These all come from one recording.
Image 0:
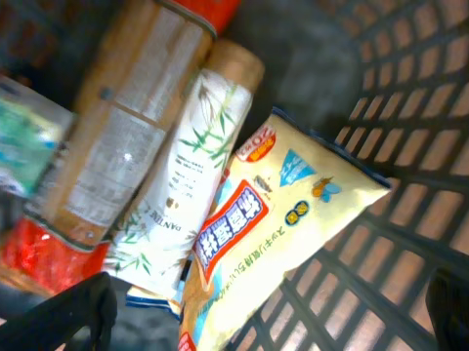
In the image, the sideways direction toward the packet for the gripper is left.
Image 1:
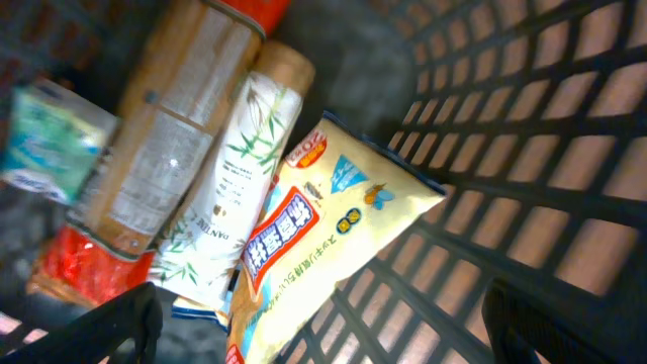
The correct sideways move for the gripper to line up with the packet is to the left.
